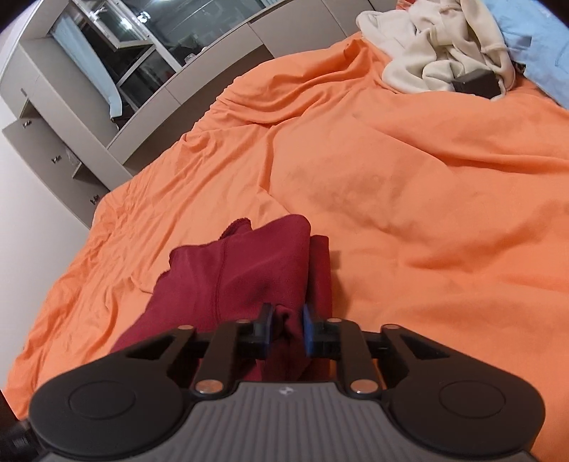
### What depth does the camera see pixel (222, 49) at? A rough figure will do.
127 centimetres.

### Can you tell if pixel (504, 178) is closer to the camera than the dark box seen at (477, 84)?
Yes.

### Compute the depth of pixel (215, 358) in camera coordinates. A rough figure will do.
7 centimetres.

